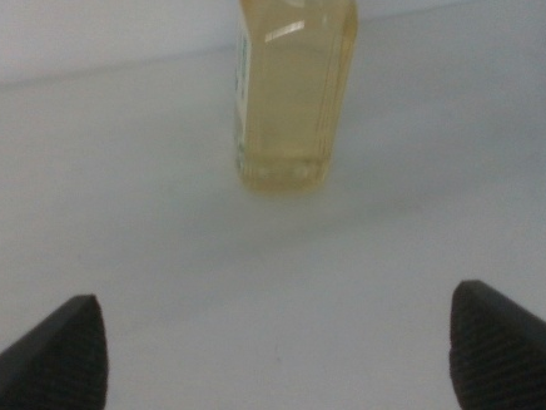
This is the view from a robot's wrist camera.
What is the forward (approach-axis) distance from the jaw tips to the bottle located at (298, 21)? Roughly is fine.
8 inches in the pointing direction.
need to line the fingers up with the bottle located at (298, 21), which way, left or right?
Right for the bottle located at (298, 21).
